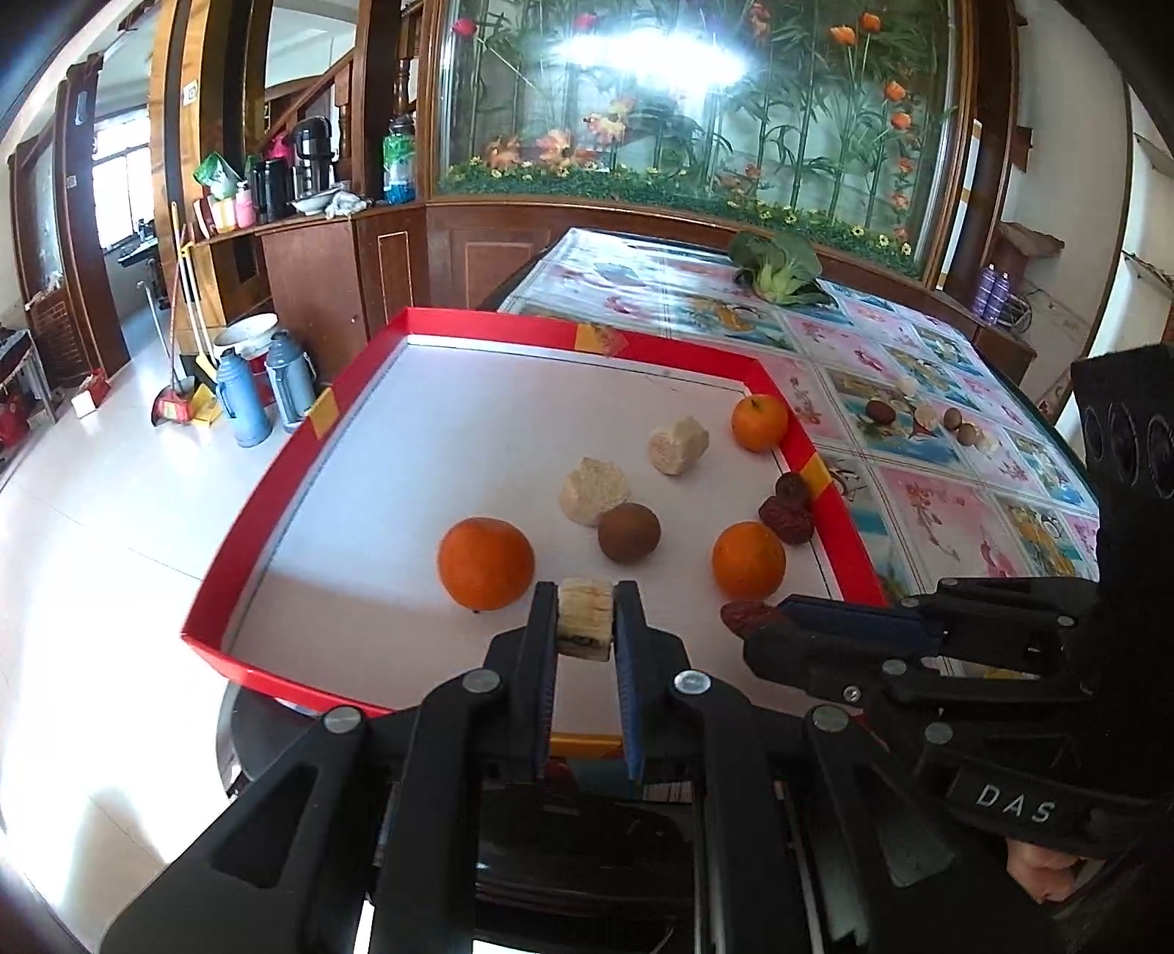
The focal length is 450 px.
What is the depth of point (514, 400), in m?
0.262
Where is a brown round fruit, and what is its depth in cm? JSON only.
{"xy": [629, 531], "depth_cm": 17.2}
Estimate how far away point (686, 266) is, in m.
0.586
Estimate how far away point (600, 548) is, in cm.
17.5
